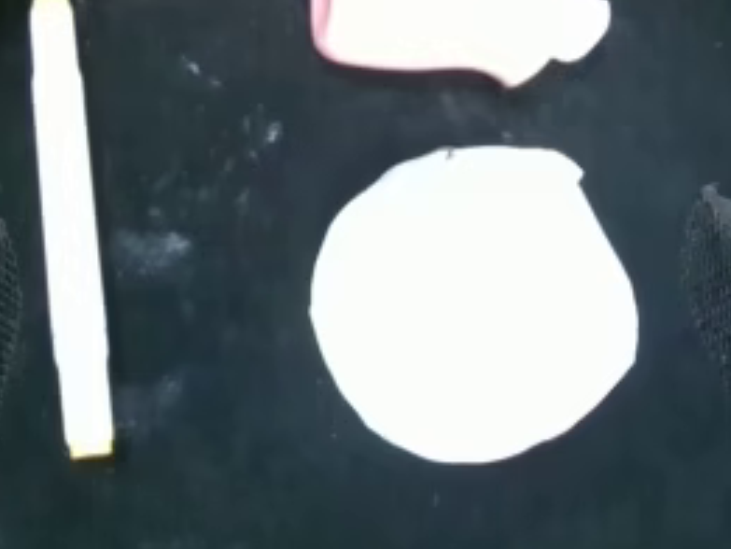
Estimate the distance from the camera to the spot at column 292, row 172. Use a full sentence. Answer: In camera coordinates, the spot at column 292, row 172 has a depth of 319 mm.
How much greater is the camera distance to the spot at column 667, row 60 than to the spot at column 312, row 435? Use a full sentence. Answer: Depth-wise, the spot at column 667, row 60 exceeds the spot at column 312, row 435 by 106 mm.
Report the depth value at the spot at column 68, row 180. Use a full sentence. Answer: The distance from the camera to the spot at column 68, row 180 is 277 mm.
How much distance separates the camera from the spot at column 539, row 60? Use a full sentence. Answer: The range from the camera to the spot at column 539, row 60 is 351 mm.
